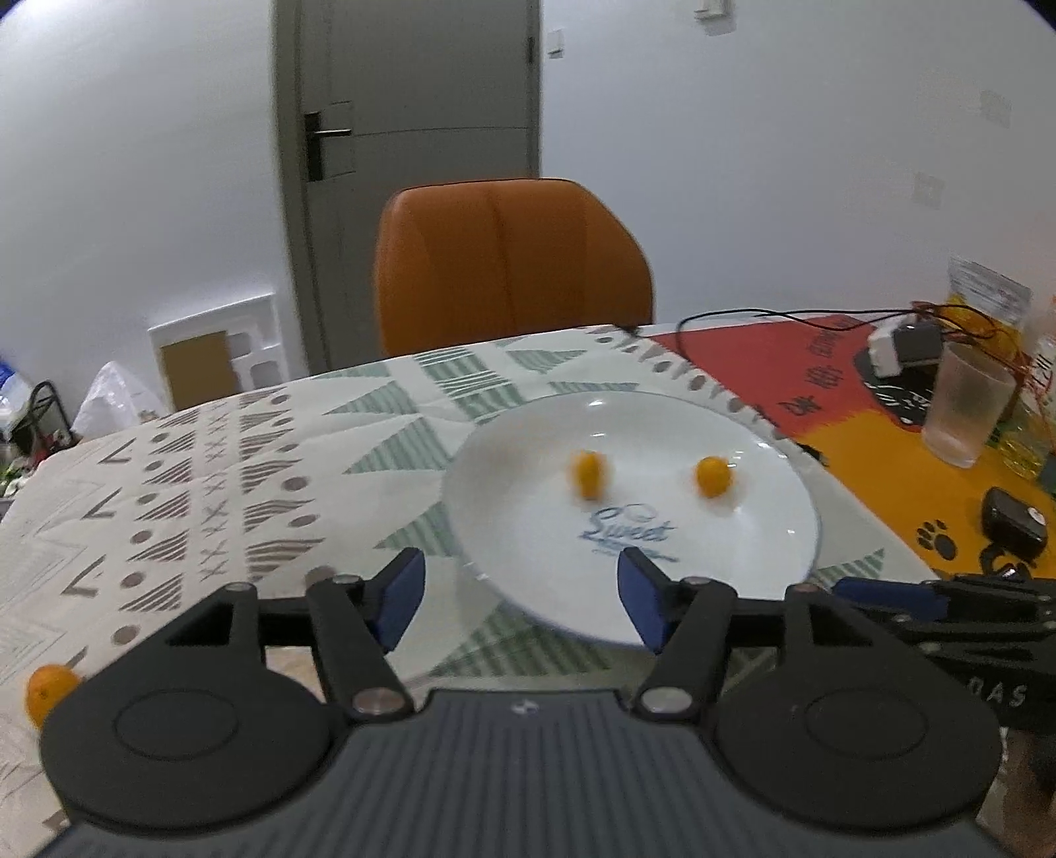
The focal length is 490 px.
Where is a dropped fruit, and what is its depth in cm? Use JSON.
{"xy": [589, 472], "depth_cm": 29.0}
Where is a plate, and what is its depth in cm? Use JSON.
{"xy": [802, 509], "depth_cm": 24.1}
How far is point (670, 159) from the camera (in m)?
1.02
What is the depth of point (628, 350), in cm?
48.1
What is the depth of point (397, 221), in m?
0.63
